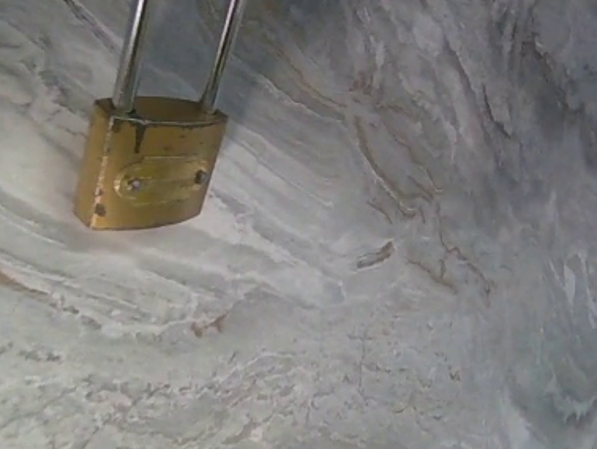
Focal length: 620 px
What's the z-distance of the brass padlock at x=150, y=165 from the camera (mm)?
128
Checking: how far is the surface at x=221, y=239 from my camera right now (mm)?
169
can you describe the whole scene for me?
a scuffed gold-coloured padlock sits in the upper left, with its silver shackle running out of the top of the frame. the rest of the view is a grey and white marbled surface with brownish veins, and it gets darker toward the right.
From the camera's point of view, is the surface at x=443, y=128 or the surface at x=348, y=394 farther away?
surface at x=443, y=128
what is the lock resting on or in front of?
the lock is on a grey, marble-patterned surface.
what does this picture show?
it shows a worn brass-coloured padlock with a silver shackle against a grey marbled surface.
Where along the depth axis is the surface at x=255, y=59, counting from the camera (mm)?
176
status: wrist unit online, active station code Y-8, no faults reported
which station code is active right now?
it's Y-8
